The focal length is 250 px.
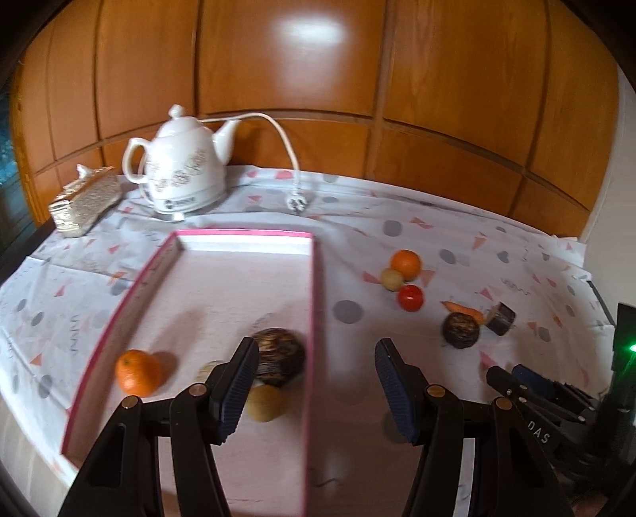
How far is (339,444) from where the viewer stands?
14.4 centimetres

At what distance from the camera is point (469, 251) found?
353mm

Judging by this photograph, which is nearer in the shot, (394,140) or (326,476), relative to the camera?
(326,476)

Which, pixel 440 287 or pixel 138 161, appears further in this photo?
pixel 138 161

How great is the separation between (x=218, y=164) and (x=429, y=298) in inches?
15.24

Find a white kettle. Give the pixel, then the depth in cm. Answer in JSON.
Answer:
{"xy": [181, 165], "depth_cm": 31.3}

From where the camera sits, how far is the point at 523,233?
0.440 m

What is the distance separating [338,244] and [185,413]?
0.280m

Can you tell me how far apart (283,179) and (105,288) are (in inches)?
14.46

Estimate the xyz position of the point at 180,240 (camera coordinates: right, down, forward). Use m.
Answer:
(-0.181, -0.049, 0.290)

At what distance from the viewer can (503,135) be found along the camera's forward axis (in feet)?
1.129

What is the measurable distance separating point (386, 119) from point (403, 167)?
107 mm

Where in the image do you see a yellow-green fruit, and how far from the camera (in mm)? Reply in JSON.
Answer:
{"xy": [265, 403], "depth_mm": 146}

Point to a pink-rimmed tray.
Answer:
(307,318)

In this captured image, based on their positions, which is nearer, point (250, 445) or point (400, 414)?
point (400, 414)

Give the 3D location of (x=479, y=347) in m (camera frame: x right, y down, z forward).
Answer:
(0.181, 0.078, 0.217)

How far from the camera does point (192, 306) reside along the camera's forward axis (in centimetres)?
22.7

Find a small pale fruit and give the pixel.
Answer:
[209, 369]

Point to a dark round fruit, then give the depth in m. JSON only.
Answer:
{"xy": [278, 356], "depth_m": 0.170}

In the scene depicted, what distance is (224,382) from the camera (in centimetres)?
8.0

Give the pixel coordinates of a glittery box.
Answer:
[86, 205]

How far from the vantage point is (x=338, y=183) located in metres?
0.448

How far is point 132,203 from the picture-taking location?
418mm
